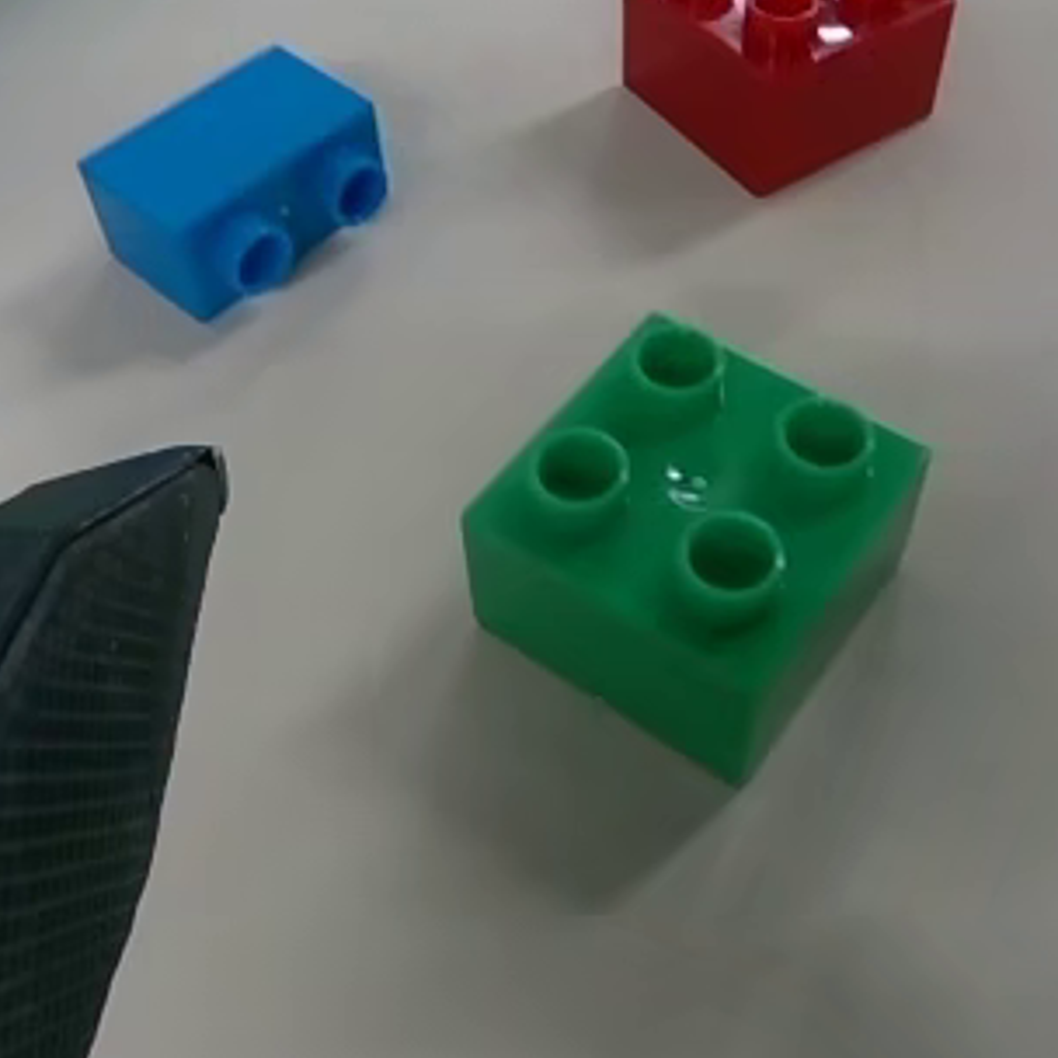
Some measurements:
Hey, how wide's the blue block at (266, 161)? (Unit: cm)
Around 4 centimeters across.
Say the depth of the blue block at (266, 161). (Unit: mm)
The blue block at (266, 161) sits about 163 millimeters away.
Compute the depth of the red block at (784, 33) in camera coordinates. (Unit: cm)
Roughly 16 centimeters from the viewpoint.
